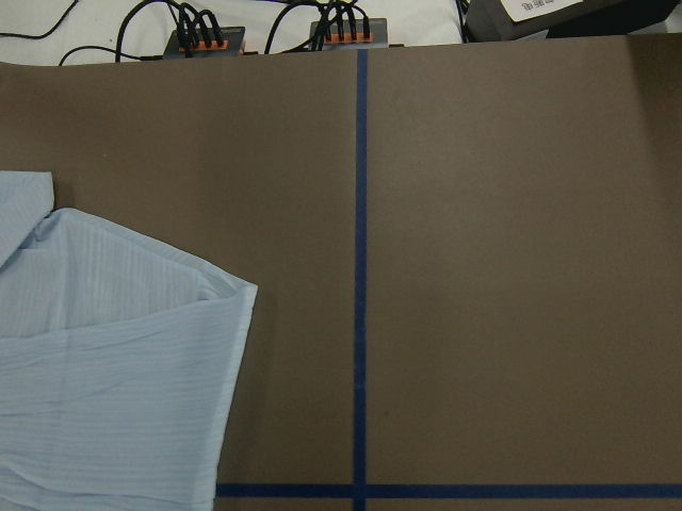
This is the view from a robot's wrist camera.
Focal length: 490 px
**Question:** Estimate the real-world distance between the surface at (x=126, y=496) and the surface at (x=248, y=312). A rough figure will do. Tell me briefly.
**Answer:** 17 centimetres or so.

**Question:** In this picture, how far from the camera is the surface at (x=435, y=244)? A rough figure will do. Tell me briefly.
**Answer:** Around 43 centimetres.

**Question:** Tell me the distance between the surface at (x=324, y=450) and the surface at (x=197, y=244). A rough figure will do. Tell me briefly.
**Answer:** Approximately 21 centimetres.

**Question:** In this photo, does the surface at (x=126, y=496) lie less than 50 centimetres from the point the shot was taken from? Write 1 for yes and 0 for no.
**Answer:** 1

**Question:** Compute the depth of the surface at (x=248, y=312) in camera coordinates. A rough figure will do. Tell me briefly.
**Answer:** About 42 centimetres.

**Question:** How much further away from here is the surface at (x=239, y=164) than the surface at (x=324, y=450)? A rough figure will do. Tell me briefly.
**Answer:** By about 7 centimetres.

